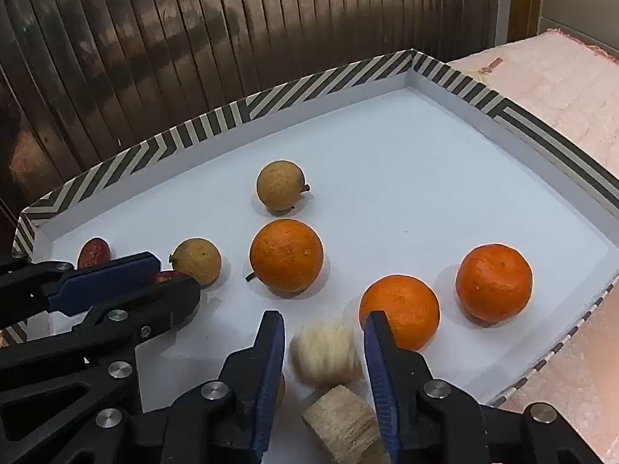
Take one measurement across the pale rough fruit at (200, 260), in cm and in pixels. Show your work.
Real size ~ 2.3 cm
Opposite edges: (177, 247), (220, 271)
Size in pixels = sqrt((220 - 177)**2 + (271 - 247)**2) = 49 px
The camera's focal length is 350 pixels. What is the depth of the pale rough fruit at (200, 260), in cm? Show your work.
Depth = focal length * real size / size in pixels = 350 * 2.3 / 49 = 16.4 cm
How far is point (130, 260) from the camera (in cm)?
14.3
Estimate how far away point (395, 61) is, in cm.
25.4
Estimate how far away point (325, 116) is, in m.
0.257
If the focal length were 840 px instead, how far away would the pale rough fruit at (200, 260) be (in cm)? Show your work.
Depth = focal length * real size / size in pixels = 840 * 2.3 / 49 = 39.4 cm
